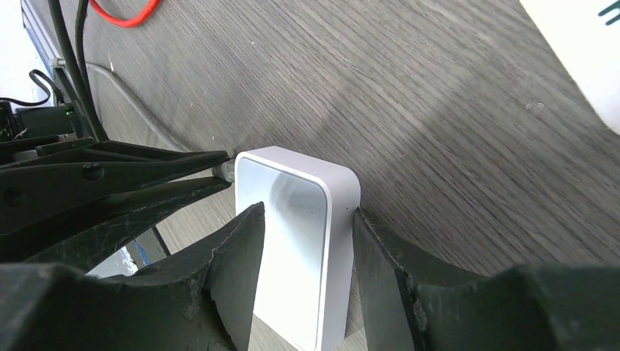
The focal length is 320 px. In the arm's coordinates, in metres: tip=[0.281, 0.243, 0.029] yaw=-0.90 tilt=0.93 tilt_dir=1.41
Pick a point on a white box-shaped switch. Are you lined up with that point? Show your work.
White box-shaped switch: pixel (306, 188)
Spot straight below the gripper: (305, 212)
Error right in the image ≈ 0.005 m
Error up in the image ≈ 0.015 m
Image right, in the arm's axes = (cos(yaw), sin(yaw)) = (cos(-0.90), sin(-0.90)) = (0.622, -0.783)
Image up, in the arm's axes = (-sin(yaw), cos(yaw)) = (0.783, 0.622)
Move = error right × image right + error up × image up = 0.005 × (0.622, -0.783) + 0.015 × (0.783, 0.622) = (0.015, 0.005) m
Target = tip + move = (0.281, 0.243) + (0.015, 0.005) = (0.296, 0.248) m
Distance to move = √(0.015² + 0.005²) = 0.016 m
Lined up (within 0.02 m)? 0.016 < 0.02, so yes
